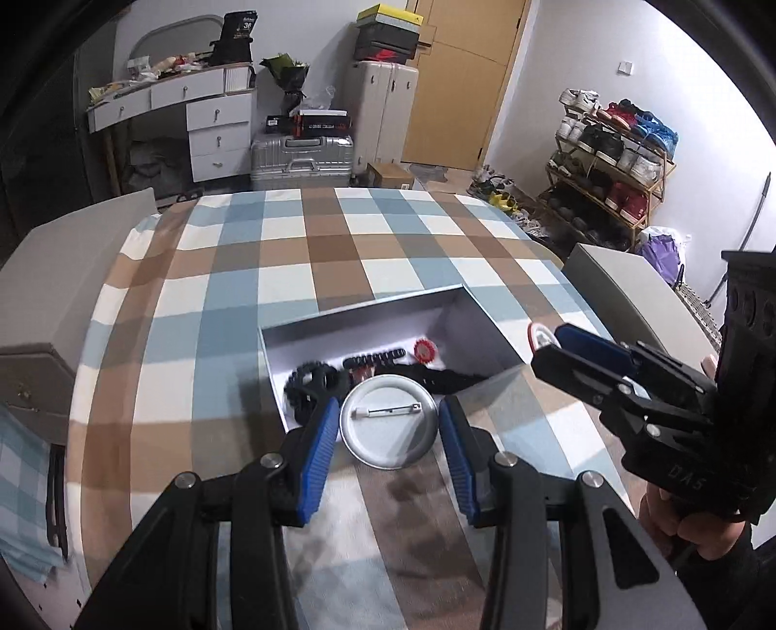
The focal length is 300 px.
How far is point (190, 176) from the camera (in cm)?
123.5
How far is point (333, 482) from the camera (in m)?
0.194
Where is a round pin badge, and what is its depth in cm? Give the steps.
Position in the image: (388, 427)
Edges: (387, 470), (390, 374)
Apparent size = sqrt((390 - 387)^2 + (470 - 374)^2) = 96 px
Real size ≈ 4.1 cm
Depth = focal length * real size / apparent size = 300 * 4.1 / 96 = 12.8 cm
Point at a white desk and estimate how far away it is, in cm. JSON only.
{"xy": [214, 121], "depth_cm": 99.4}
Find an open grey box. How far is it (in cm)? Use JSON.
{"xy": [340, 335], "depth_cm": 24.1}
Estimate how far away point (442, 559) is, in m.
0.165
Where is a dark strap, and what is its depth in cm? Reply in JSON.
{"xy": [446, 378], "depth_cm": 24.0}
